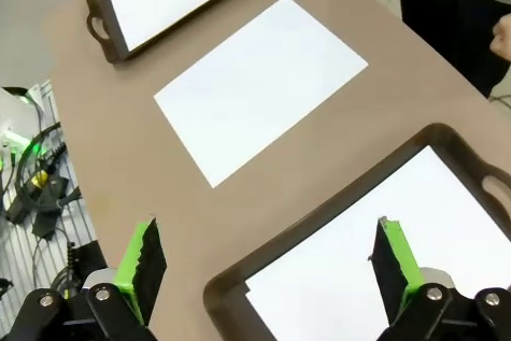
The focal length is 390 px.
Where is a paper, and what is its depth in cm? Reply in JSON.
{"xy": [237, 100], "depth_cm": 60.1}
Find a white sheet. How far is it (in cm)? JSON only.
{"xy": [315, 297], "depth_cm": 43.9}
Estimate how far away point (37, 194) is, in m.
0.78
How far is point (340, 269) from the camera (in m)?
0.45
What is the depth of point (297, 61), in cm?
60.5
